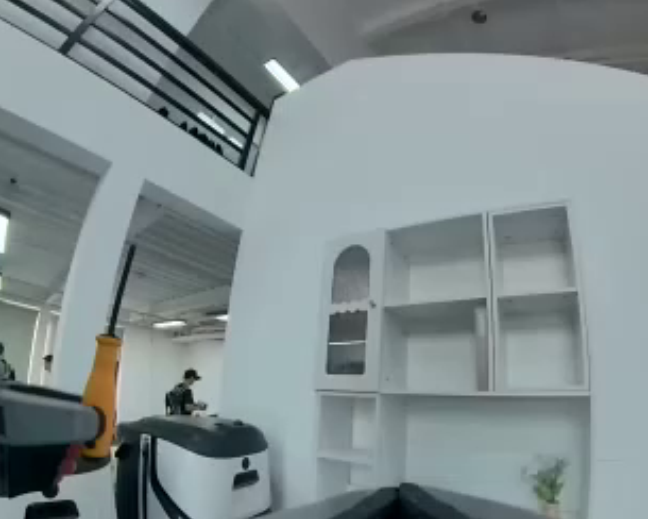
Question: Is the surface at [415, 451] farther from the camera than the surface at [479, 88]?
Answer: no

Question: Tell me the distance from the camera to the surface at [171, 239]. I need it in feet. Round it. Just the number.
Answer: 10

Question: Can you estimate how far the surface at [198, 105] is from the surface at [479, 88]? I need it in feet. Round it. Just the number.
Answer: 8

Question: Which object has the greater depth, the surface at [338, 143] or the surface at [198, 105]?
Answer: surface at [198, 105]

Question: How far does the camera sit from the surface at [598, 158]? I need it in feet. Round it. Just the number.
Answer: 3

Question: What distance separates the surface at [598, 158] from the surface at [379, 160]? I need it in feet. Round it. Just the number.
Answer: 4

Question: Report the depth value at the surface at [379, 160]. I need it in feet. Round it. Just the number.
Answer: 6

